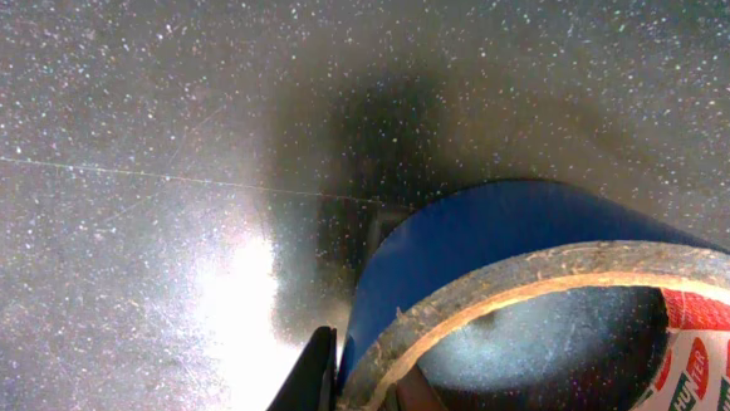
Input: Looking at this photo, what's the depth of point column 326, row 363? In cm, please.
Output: 7.9 centimetres.
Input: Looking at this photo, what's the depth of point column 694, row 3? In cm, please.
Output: 9.8 centimetres.
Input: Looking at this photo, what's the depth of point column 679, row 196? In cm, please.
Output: 10.7 centimetres.
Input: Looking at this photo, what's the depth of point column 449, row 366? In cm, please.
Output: 11.8 centimetres.
